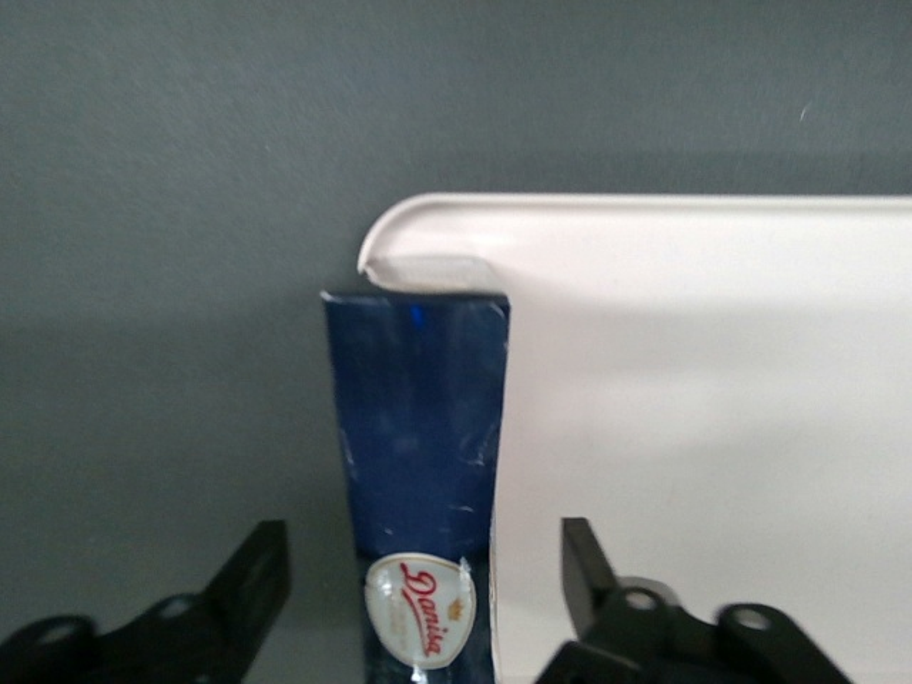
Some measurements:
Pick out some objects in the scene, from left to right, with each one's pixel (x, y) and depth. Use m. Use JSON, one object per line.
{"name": "blue Danisa box", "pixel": [419, 381], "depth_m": 0.127}
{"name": "white plastic tray", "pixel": [721, 386], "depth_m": 0.261}

